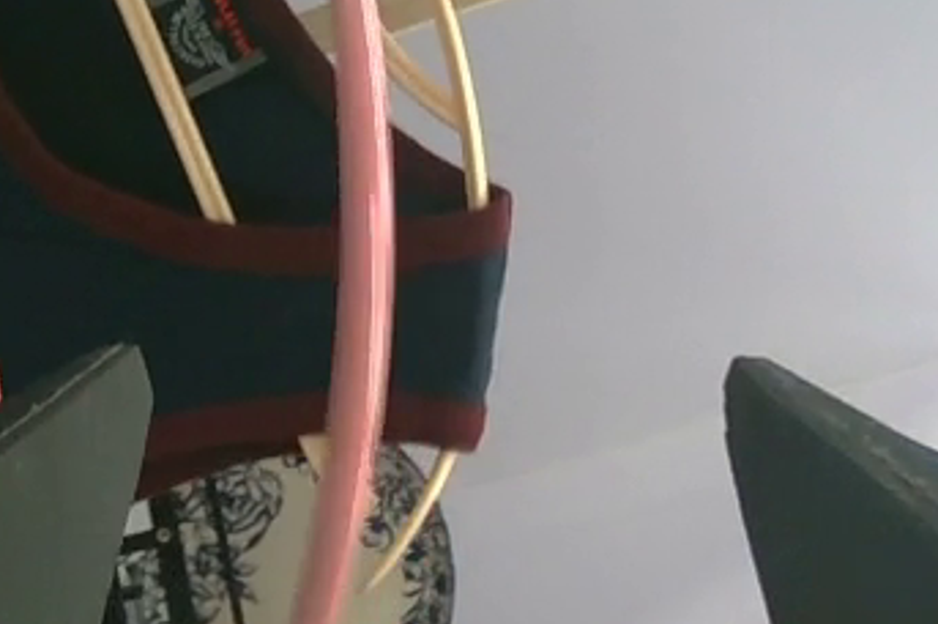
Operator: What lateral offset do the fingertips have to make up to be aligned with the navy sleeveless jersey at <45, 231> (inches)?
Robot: That's 5.7 inches left.
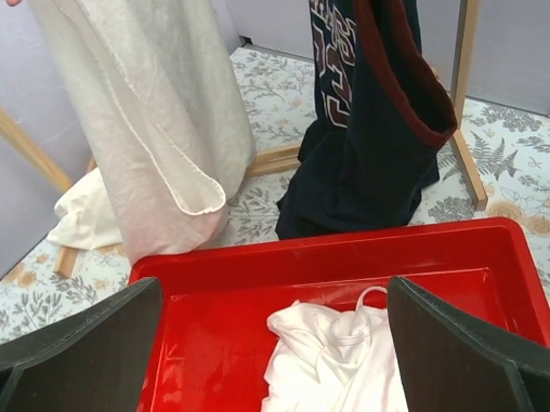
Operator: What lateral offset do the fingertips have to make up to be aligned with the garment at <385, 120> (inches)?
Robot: That's 3.5 inches right.
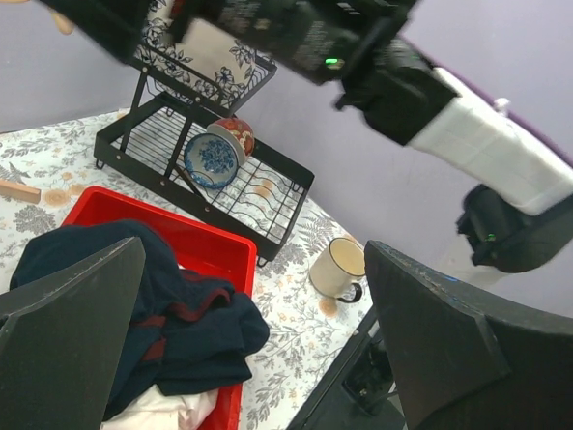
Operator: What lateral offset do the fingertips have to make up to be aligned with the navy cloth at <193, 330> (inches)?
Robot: That's 3.0 inches left.
